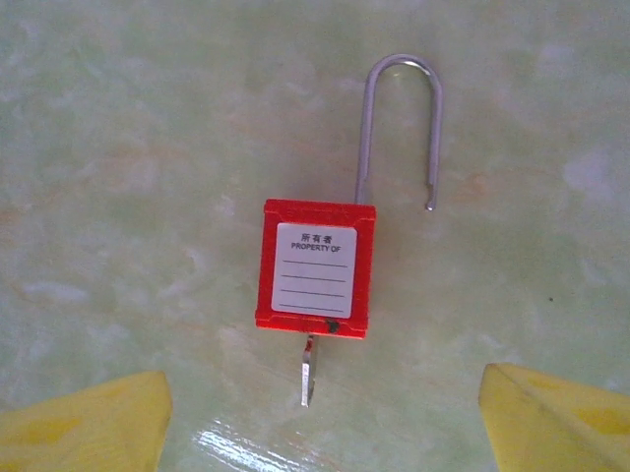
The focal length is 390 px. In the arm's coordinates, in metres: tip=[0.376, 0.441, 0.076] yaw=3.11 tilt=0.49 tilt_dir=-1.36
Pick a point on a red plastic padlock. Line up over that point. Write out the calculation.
Red plastic padlock: at (315, 280)
Where the gripper would land: (343, 335)
Offset right in the picture ≈ -0.008 m
Offset up in the picture ≈ 0.024 m
Picture right, in the arm's axes = (cos(yaw), sin(yaw)) = (cos(3.11), sin(3.11)) = (-1.000, 0.032)
Picture up, in the arm's axes = (-sin(yaw), cos(yaw)) = (-0.032, -1.000)
Move = offset right × picture right + offset up × picture up = -0.008 × (-1.000, 0.032) + 0.024 × (-0.032, -1.000) = (0.007, -0.024) m
Goal = tip + move = (0.376, 0.441) + (0.007, -0.024) = (0.383, 0.417) m
Distance to move = √(0.007² + (-0.024)²) = 0.025 m
Lined up already (within 0.02 m)? 0.025 ≥ 0.02, so no
